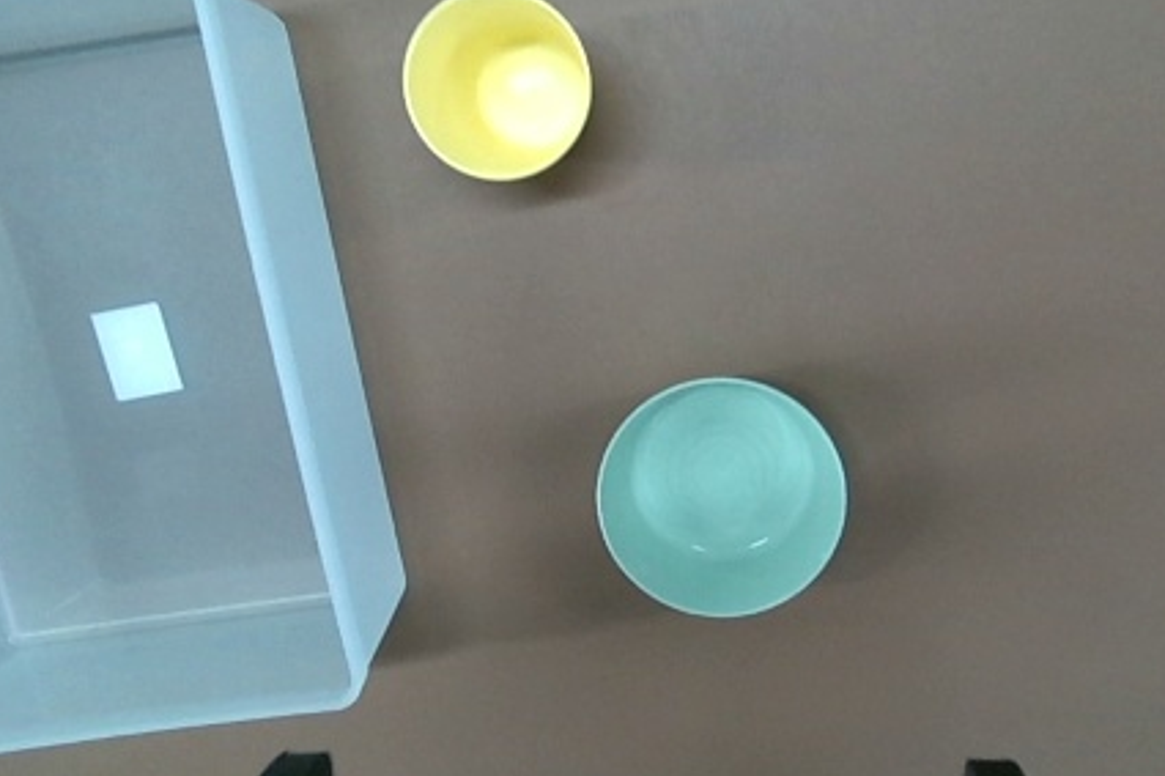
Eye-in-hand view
Toward which side of the frame must the small white label @ [130, 333] be moved to get to the yellow cup @ [497, 72]? Say left or right.

Right.

To reach the yellow cup @ [497, 72], which vertical direction in the picture must the green bowl @ [722, 483] travel?

Up.

Measured against the yellow cup @ [497, 72], does the green bowl @ [722, 483] sit left or right in the frame?

Right.

I'm curious, is the green bowl @ [722, 483] wider than 5.2 centimeters? Write 1 for yes and 0 for no.

1

